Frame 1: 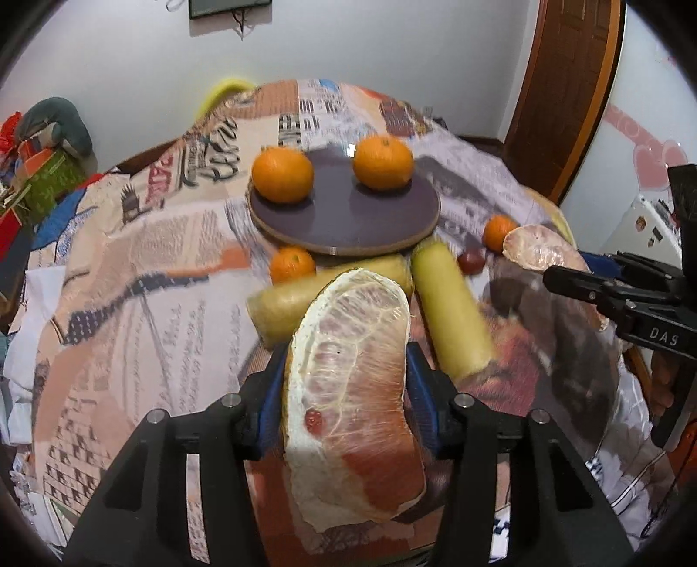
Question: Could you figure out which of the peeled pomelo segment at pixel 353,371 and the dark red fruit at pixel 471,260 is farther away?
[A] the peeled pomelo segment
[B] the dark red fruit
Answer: B

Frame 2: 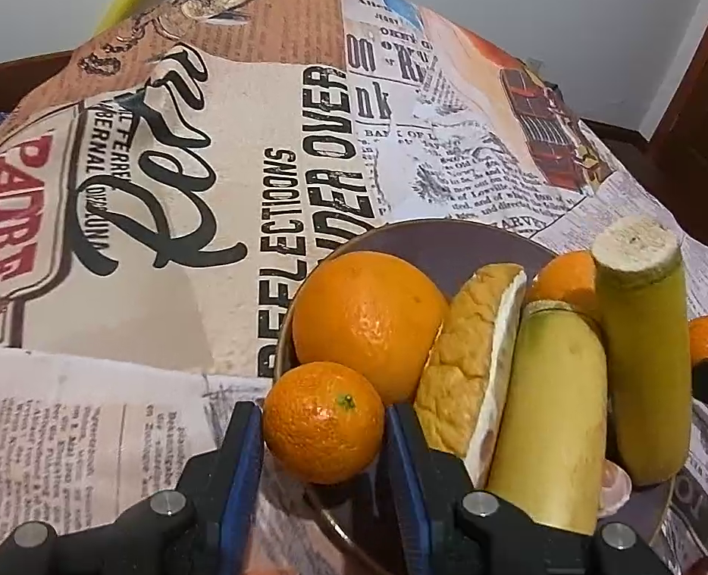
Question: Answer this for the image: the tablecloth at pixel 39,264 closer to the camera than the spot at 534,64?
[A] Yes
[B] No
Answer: A

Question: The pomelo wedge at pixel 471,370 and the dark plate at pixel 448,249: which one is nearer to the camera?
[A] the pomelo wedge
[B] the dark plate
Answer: A

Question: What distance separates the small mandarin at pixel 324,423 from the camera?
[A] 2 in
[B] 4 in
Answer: B

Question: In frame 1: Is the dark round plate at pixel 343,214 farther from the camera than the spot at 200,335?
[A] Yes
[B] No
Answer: A

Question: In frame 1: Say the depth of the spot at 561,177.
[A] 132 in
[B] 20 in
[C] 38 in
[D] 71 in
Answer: C

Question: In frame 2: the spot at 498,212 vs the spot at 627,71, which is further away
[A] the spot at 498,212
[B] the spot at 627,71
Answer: B

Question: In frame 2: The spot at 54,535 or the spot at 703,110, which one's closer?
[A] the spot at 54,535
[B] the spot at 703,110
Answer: A

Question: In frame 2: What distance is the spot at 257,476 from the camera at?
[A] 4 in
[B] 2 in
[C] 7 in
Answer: A

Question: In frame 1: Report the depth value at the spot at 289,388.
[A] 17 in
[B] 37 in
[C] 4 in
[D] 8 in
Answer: C

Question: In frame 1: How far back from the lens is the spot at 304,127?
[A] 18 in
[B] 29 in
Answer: A

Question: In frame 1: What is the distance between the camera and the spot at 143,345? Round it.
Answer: 6 in.

